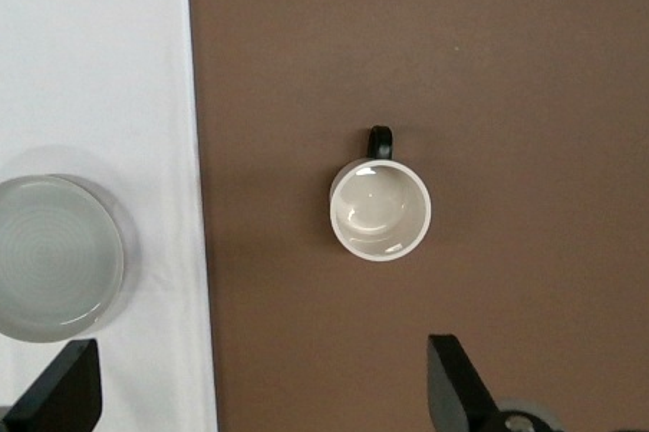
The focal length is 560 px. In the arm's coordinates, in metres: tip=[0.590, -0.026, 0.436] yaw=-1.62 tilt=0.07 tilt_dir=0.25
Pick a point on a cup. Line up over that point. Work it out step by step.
Cup: at (378, 198)
Spot straight below the gripper: (295, 178)
Error right in the picture: about 0.088 m
Error up in the picture: about -0.023 m
Picture right, in the arm's axes = (cos(yaw), sin(yaw)) = (cos(-1.62), sin(-1.62)) = (-0.049, -0.999)
Picture up, in the arm's axes = (-sin(yaw), cos(yaw)) = (0.999, -0.049)
Move = error right * picture right + error up * picture up = 0.088 * (-0.049, -0.999) + (-0.023) * (0.999, -0.049) = (-0.027, -0.087) m
Target = tip + move = (0.590, -0.026) + (-0.027, -0.087) = (0.563, -0.113) m
Length of the move = sqrt((-0.027)^2 + (-0.087)^2) = 0.091 m
Lined up already (within 0.02 m)? 0.091 >= 0.02, so no
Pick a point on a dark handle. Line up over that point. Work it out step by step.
Dark handle: at (381, 135)
Spot straight below the gripper: (295, 178)
Error right in the picture: about 0.089 m
Error up in the picture: about 0.046 m
Picture right, in the arm's axes = (cos(yaw), sin(yaw)) = (cos(-1.62), sin(-1.62)) = (-0.049, -0.999)
Picture up, in the arm's axes = (-sin(yaw), cos(yaw)) = (0.999, -0.049)
Move = error right * picture right + error up * picture up = 0.089 * (-0.049, -0.999) + 0.046 * (0.999, -0.049) = (0.042, -0.091) m
Target = tip + move = (0.590, -0.026) + (0.042, -0.091) = (0.632, -0.117) m
Length of the move = sqrt(0.042^2 + (-0.091)^2) = 0.100 m
Lined up already (within 0.02 m)? 0.100 >= 0.02, so no
